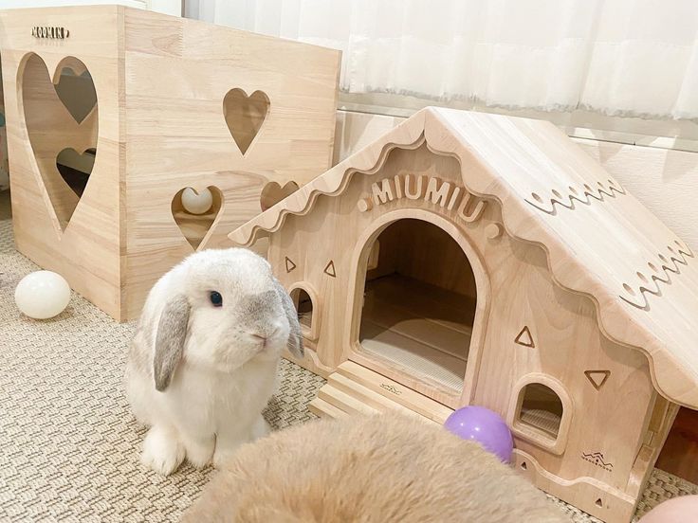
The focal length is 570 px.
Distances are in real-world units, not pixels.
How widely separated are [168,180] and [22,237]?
65 centimetres

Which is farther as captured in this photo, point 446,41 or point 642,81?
point 446,41

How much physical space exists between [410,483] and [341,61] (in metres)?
1.28

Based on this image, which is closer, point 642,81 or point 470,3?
point 642,81

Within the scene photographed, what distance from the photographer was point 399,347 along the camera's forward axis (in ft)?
3.90

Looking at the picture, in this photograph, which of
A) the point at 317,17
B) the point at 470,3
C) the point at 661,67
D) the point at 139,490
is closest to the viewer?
the point at 139,490

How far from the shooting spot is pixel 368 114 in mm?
1572

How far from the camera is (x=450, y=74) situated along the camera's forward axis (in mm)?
1351

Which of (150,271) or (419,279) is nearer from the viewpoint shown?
(150,271)

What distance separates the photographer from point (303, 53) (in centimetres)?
138

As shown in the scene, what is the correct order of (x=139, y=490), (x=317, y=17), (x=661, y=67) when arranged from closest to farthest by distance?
1. (x=139, y=490)
2. (x=661, y=67)
3. (x=317, y=17)

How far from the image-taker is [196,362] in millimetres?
760

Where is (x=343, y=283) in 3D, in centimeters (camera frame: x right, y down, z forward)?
(-1, 4, 109)

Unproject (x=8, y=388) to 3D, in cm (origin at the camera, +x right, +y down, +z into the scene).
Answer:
(-60, 22, 100)

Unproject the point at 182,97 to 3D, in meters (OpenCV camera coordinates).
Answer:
(-0.34, -0.34, 1.17)

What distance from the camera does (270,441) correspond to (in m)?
0.61

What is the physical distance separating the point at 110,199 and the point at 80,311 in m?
0.29

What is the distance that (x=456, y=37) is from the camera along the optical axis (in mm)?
1321

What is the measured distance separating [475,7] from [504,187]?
2.28 ft

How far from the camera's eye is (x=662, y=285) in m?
0.83

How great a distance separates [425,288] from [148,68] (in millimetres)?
922

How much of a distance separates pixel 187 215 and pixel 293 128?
39 cm

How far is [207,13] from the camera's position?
6.31 feet
